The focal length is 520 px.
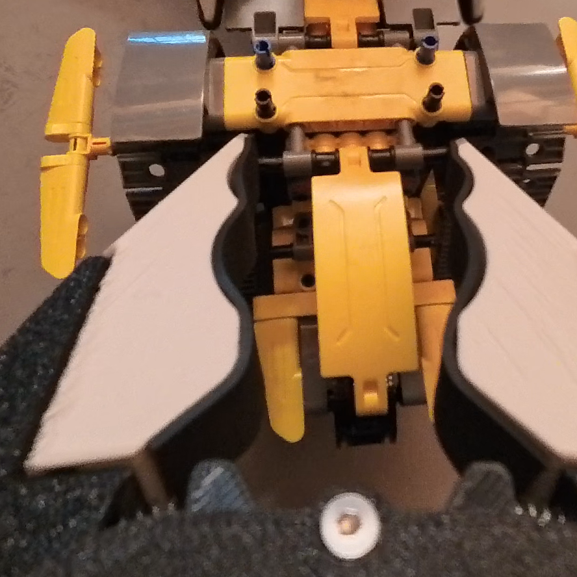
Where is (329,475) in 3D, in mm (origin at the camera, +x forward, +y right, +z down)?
(247, 21, 78)

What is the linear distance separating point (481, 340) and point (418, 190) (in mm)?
85

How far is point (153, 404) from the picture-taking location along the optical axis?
75 millimetres

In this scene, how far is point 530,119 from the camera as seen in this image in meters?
0.134

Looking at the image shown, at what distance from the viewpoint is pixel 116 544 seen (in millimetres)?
59

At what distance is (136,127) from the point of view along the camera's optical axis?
144 millimetres

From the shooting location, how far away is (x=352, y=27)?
15.0 centimetres

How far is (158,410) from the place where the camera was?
0.241ft

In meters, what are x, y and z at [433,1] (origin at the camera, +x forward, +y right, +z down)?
(0.149, 0.046, -0.092)

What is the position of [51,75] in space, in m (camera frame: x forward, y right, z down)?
(0.281, -0.123, -0.116)

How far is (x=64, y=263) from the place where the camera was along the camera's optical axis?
17.6cm

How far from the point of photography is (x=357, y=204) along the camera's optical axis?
13.3cm

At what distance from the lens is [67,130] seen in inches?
7.13
